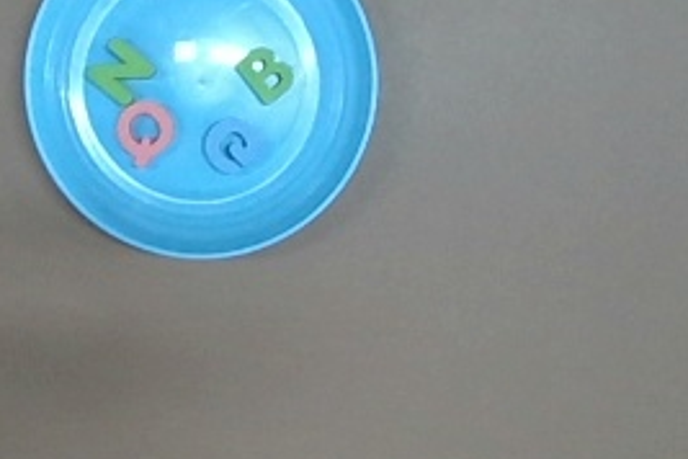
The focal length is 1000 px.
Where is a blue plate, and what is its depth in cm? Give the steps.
Pixel: (199, 220)
Opposite edges: (24, 82), (377, 82)
Size in pixels = 377 − 24 = 353 px
Physical size ≈ 19.8 cm
Distance = focal length × physical size / size in pixels = 1000 × 19.8 / 353 = 56.1 cm
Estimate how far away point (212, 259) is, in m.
0.565
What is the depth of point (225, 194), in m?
0.576
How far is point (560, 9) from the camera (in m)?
0.587
